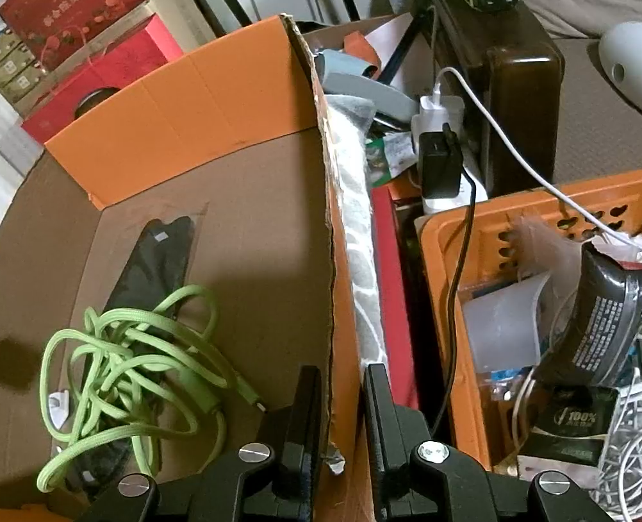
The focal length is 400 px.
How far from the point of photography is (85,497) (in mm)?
185

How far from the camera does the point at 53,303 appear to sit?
0.266 m

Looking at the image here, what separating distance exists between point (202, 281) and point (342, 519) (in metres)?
0.185

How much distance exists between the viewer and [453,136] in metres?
0.388

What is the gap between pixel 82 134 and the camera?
0.900 feet

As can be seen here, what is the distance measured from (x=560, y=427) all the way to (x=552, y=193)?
170 millimetres

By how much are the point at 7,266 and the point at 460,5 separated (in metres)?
0.522

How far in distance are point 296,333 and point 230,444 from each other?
6.7 cm

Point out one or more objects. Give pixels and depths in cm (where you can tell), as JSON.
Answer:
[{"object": "tangled green cord", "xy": [126, 369]}, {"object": "brown sofa", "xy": [617, 154], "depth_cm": 38.2}, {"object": "dark pouch", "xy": [600, 311], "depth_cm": 19.3}, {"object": "open orange cardboard box", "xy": [197, 106], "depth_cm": 26.9}, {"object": "orange plastic crate", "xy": [594, 209], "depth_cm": 25.9}, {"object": "flat black sleeve", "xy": [158, 260], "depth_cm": 25.8}]

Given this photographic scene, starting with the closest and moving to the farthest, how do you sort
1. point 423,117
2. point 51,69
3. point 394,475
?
point 394,475 → point 423,117 → point 51,69

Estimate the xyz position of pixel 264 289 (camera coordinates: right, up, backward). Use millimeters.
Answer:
(-33, -16, -225)

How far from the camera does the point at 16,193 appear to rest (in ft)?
0.817

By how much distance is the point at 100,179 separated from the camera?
1.030 ft

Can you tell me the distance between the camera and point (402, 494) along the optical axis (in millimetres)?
69

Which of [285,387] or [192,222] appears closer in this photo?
[285,387]

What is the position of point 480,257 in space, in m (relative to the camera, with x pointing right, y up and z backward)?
(0.130, 0.004, -0.305)

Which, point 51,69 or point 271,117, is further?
point 51,69

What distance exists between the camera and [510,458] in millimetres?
227
